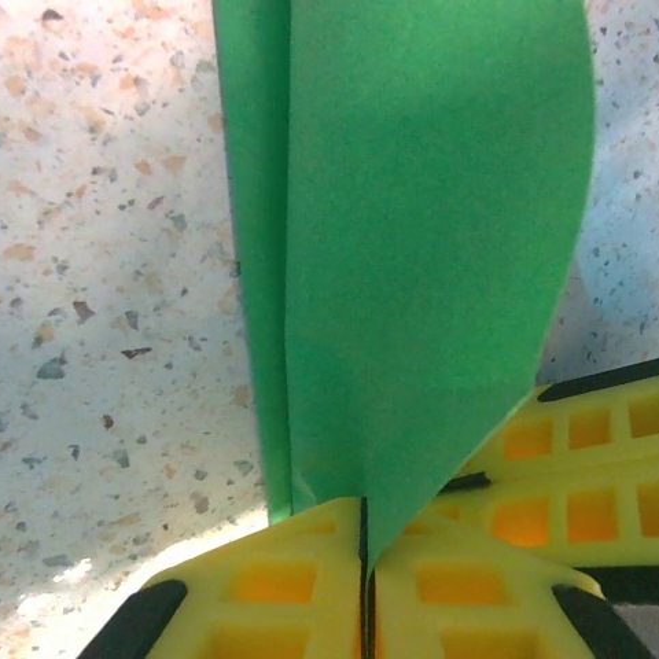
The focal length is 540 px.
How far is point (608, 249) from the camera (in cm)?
12.8
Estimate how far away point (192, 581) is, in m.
0.064
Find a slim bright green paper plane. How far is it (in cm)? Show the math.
Location: (411, 136)
Edges: (241, 287), (568, 261)
Apparent span = sqrt((568 - 241)^2 + (287 - 261)^2) = 328 px
Real span: about 5.4 cm
Distance = focal length * real span / apparent span = 540 * 5.4 / 328 = 8.9 cm
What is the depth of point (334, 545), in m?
0.072
